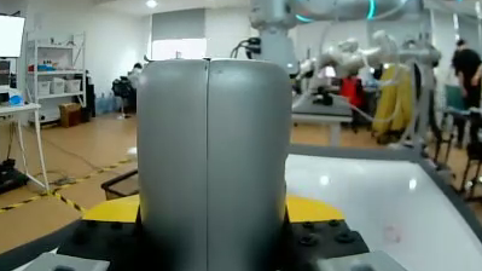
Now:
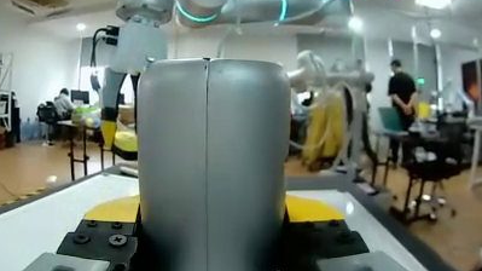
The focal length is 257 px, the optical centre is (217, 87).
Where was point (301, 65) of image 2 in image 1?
[377, 44]
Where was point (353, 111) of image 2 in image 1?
[421, 88]
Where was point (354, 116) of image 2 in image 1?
[422, 93]
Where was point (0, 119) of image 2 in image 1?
[75, 96]
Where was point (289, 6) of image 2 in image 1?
[376, 6]
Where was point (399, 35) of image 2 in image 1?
[464, 9]
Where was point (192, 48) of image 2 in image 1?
hidden
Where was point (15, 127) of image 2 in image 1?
[90, 103]
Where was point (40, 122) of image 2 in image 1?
[115, 97]
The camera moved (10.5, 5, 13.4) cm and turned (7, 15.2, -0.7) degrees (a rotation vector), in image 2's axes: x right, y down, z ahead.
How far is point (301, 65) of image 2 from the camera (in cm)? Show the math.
Same point in image 1: (377, 44)
Lens distortion: too large to triangulate
Depth by eye ≈ 142.1 cm
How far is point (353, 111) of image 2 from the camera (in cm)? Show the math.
Same point in image 1: (421, 88)
Lens distortion: too large to triangulate
Depth by eye ≈ 191.4 cm
